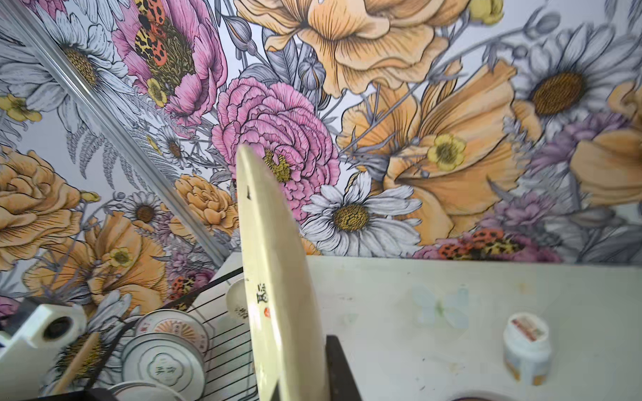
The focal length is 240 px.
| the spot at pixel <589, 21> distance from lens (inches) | 11.3 |
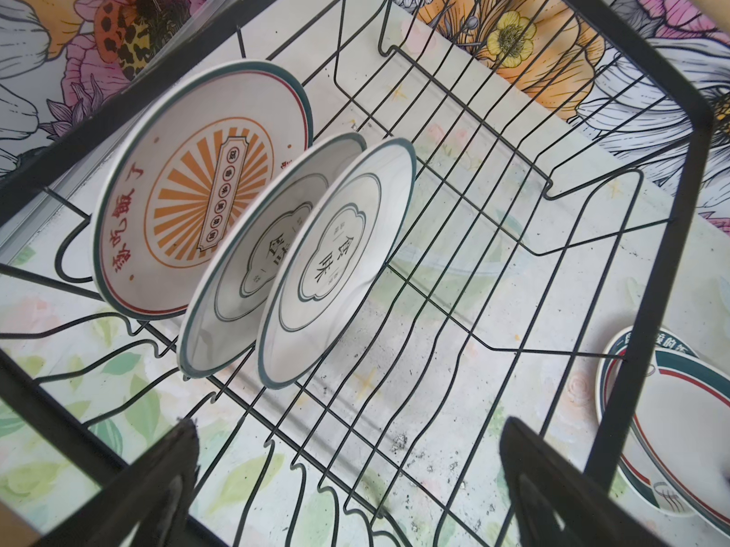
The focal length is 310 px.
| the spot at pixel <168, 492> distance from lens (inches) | 2.9 |
